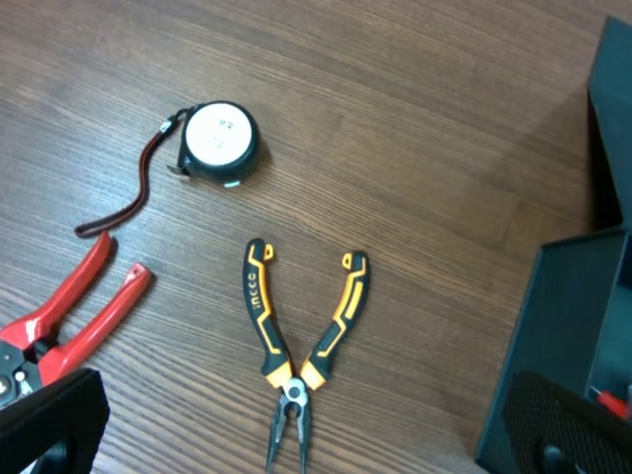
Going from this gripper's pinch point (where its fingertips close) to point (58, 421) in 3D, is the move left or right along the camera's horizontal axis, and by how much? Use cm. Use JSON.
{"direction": "left", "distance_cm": 4.5}

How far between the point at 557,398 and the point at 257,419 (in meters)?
0.256

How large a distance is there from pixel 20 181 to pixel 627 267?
1.483 ft

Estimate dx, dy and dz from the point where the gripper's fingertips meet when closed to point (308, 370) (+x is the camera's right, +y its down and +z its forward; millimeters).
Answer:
(-2, 57, 196)

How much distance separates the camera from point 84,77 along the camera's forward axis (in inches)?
12.60

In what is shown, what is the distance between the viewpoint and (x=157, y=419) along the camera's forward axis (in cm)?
28.9

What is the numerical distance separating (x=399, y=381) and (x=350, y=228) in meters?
0.120

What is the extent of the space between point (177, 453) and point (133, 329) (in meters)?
0.089

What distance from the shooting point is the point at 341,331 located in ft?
0.979

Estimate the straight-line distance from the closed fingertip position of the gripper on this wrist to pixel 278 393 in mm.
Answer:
224

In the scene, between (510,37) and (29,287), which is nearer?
(29,287)

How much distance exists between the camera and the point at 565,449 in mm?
75

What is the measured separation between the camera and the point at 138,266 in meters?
0.291

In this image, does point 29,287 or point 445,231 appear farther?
point 445,231

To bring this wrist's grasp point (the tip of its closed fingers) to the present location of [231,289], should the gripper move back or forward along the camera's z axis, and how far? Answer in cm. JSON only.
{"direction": "forward", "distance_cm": 21.6}

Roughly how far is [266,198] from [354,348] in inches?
5.14

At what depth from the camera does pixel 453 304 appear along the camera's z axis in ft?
1.099

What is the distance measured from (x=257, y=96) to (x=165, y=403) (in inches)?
9.38

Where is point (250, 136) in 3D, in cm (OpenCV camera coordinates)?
(-4.5, -6.9, 29.3)

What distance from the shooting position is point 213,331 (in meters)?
0.304

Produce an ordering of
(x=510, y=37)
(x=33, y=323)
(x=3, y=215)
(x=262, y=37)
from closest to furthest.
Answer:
1. (x=33, y=323)
2. (x=3, y=215)
3. (x=262, y=37)
4. (x=510, y=37)

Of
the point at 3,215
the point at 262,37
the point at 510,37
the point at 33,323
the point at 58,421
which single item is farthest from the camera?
the point at 510,37

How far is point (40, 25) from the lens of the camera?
321mm

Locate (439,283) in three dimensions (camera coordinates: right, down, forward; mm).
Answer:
(96, 37, 336)

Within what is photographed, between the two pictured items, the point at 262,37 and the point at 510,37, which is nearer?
the point at 262,37

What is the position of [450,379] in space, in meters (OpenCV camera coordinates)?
(0.102, 0.109, 0.325)

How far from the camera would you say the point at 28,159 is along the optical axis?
0.304 meters
